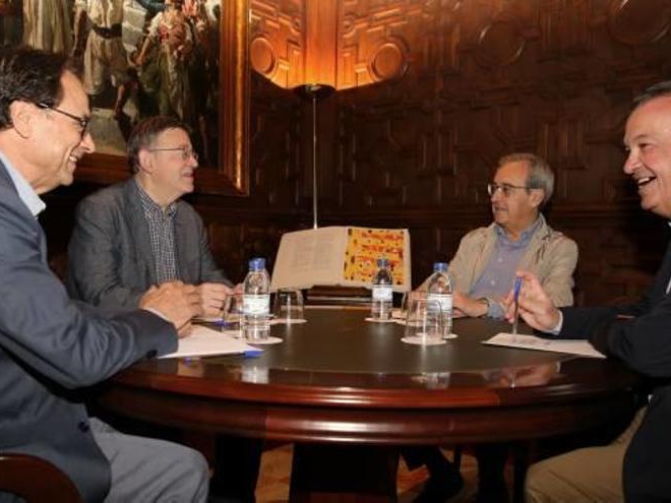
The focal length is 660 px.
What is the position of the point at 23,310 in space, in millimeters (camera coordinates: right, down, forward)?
(-598, 113, 1244)

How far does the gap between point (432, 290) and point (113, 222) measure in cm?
138

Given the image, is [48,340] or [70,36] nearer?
[48,340]

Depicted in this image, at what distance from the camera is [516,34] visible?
4475 mm

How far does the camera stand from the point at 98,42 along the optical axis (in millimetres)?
3991

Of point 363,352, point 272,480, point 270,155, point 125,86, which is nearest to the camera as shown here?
point 363,352

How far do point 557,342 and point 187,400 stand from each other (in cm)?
114

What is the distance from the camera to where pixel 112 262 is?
2641 millimetres

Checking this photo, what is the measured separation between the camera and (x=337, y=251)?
340cm

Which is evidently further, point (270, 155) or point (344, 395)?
point (270, 155)

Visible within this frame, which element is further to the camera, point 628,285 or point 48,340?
point 628,285

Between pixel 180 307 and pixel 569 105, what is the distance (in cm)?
328

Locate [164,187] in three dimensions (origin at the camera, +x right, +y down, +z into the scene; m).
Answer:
(-0.79, -0.30, 3.03)

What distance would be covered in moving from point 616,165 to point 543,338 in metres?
2.38

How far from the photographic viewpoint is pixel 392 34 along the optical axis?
203 inches

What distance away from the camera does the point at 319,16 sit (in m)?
5.45

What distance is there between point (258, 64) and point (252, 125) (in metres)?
0.48

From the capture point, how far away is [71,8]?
3.85 metres

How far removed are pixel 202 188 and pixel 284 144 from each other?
958 mm

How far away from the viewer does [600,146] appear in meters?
4.13

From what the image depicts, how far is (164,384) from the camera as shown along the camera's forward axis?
4.57 feet

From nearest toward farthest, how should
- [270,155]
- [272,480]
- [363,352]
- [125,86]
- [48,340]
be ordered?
[48,340], [363,352], [272,480], [125,86], [270,155]

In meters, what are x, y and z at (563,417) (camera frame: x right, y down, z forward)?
(0.49, 0.35, 1.44)
